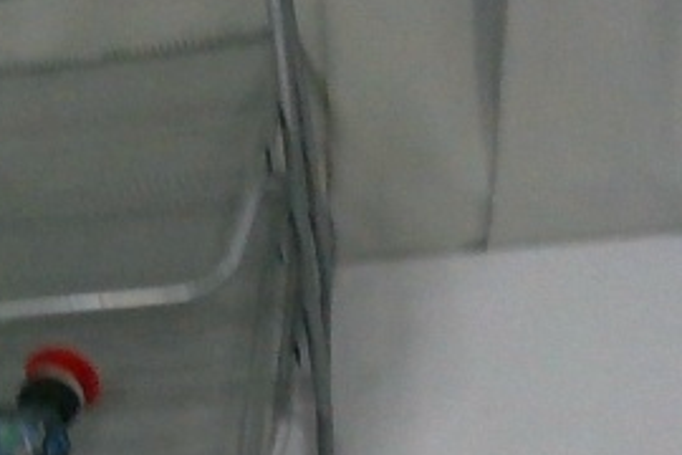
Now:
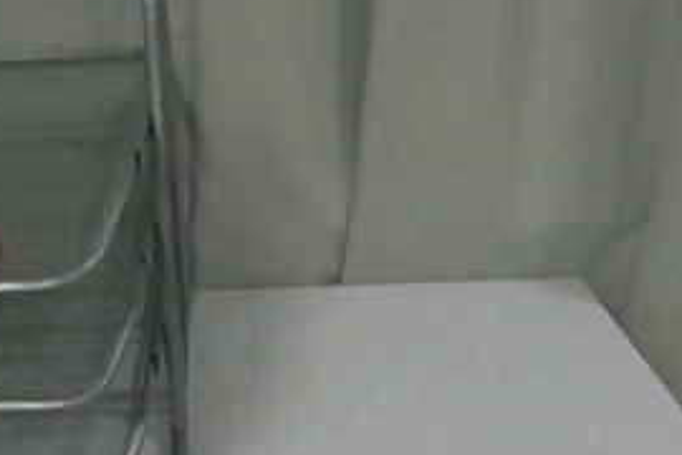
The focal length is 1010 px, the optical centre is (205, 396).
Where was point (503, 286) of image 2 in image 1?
[663, 242]
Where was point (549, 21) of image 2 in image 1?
out of view
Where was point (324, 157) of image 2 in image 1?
[464, 123]
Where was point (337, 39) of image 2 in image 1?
[472, 0]
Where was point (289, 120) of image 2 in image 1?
[425, 87]
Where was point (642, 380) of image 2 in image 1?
out of view
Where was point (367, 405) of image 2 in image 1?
[517, 380]
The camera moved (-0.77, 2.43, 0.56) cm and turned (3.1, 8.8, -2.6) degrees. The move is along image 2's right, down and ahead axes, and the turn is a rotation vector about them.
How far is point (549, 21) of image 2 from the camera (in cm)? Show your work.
Match in image 1: out of view, so can't triangulate
Depth by eye ≈ 64.9 cm
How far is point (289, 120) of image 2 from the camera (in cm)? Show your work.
Match in image 1: (425, 87)
Lens distortion: small
Without the rotation = (425, 87) rotated by (-3.1, -8.8, 2.6) degrees = (277, 158)
Disparity in y = 158 − 120 = 38 px
Pixels from centre = 158 − 396 = -238 px
Depth = (focal length × move down − pixels from centre × move ahead) ÷ disparity = (1010 × 2.43 − (-238) × 0.56) ÷ 38 = (2454.3 − (-133.28)) ÷ 38 = 2587.58 ÷ 38 = 68.1 cm
